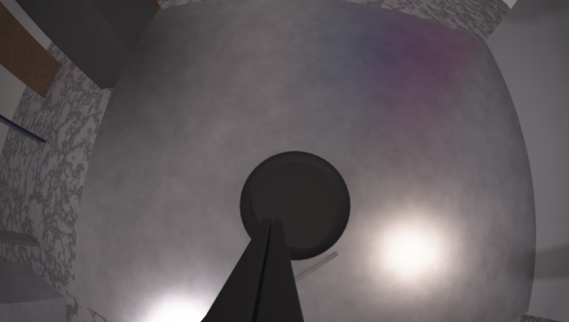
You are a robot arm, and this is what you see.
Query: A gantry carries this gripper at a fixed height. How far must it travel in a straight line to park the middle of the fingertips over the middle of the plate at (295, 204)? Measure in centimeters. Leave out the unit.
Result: 4.5
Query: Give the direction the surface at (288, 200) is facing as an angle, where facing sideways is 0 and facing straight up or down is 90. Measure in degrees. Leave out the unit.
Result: 90
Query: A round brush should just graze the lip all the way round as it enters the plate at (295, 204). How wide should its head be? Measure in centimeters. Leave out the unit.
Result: 20.1
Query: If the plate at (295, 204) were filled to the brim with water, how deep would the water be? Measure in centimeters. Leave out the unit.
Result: 2.0
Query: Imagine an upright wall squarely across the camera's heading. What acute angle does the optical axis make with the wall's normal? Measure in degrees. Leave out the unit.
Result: 73
